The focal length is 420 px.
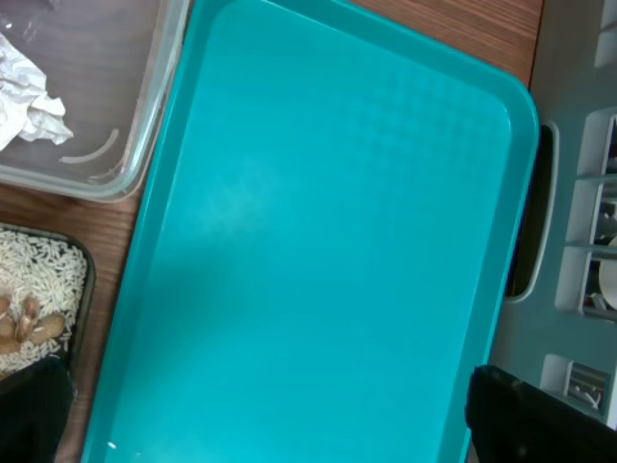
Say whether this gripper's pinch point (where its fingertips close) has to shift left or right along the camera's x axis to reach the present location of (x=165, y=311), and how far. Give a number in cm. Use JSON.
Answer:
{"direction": "left", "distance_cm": 8.8}

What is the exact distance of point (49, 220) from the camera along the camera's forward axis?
252mm

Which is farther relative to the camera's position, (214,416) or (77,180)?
(214,416)

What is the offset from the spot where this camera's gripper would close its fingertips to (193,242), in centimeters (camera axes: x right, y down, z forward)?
(-7.0, -2.6, 18.9)

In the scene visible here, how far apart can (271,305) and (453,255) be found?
0.164m

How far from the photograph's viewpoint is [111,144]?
0.258 metres

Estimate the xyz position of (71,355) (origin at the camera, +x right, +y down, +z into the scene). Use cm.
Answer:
(-15.2, 8.0, 25.4)

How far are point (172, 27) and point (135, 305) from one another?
17.4 cm

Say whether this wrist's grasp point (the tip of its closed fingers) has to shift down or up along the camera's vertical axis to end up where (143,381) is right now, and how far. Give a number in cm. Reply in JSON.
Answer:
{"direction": "down", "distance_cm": 6.8}

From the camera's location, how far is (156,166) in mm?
262

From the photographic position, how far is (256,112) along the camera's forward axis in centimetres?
29.7

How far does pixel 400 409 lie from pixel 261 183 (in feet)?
0.721

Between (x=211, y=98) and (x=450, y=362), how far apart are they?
11.47 inches

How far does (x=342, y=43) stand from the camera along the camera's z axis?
0.319 metres

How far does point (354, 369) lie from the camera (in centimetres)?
33.5

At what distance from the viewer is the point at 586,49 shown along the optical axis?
356mm

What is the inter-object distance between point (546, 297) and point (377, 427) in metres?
0.170

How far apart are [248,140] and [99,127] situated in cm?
9.9

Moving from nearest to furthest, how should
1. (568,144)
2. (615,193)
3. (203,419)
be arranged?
(203,419)
(615,193)
(568,144)

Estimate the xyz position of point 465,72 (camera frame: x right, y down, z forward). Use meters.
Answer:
(0.128, -0.130, 0.353)

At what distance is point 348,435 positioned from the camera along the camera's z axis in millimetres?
336

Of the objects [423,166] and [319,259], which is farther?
[423,166]

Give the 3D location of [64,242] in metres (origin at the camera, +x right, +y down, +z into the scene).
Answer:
(-0.155, 0.007, 0.252)

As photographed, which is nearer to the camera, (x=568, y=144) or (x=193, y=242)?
(x=193, y=242)

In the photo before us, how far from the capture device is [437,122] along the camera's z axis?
35.3cm

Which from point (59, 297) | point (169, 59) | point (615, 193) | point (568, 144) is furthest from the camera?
point (568, 144)

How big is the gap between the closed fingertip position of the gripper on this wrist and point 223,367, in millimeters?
217
